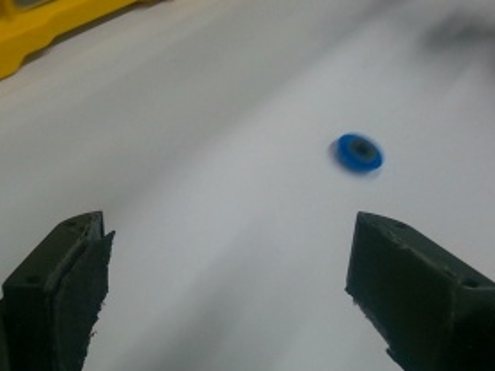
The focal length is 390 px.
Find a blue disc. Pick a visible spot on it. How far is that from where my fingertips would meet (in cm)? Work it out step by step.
Where the fingertips would meet: at (228, 238), depth ≈ 11.4 cm
Blue disc: at (359, 153), depth ≈ 23.3 cm
Forward = object depth − fingertip depth = 23.3 − 11.4 = 11.9 cm
Right of the fingertips ≈ 9.0 cm
Down from the fingertips ≈ -4.4 cm
Straight-line distance = √(forward² + right² + down²) = √(11.9² + 9.0² + (-4.4)²) = 15.6 cm
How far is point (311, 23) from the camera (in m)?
0.322
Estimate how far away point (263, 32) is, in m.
0.302
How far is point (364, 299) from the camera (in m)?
0.095
